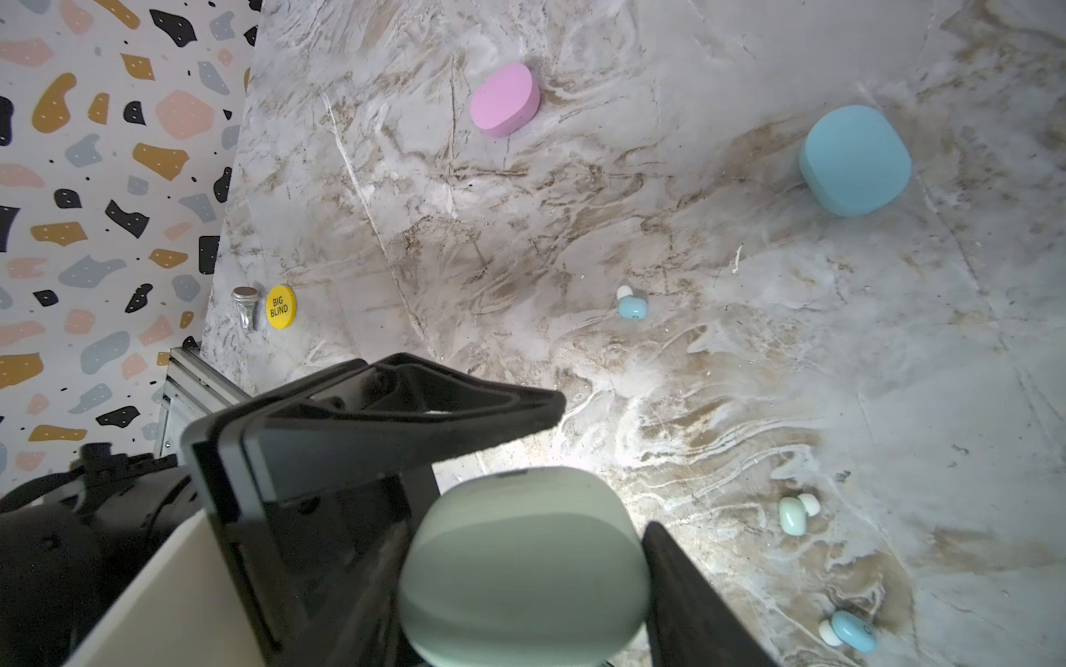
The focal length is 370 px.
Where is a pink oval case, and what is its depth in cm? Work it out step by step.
Pixel: (505, 103)
Edges: (475, 123), (533, 81)
Size in pixels = √((533 - 475)² + (123 - 81)²) = 72 px
Actual size ≈ 5.7 cm
Depth = focal length × actual size / size in pixels = 370 × 5.7 / 72 = 29.3 cm
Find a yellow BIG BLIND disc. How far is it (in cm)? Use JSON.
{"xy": [279, 299], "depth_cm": 45.8}
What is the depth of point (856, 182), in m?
0.215
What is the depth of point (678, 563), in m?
0.078
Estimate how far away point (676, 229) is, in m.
0.276
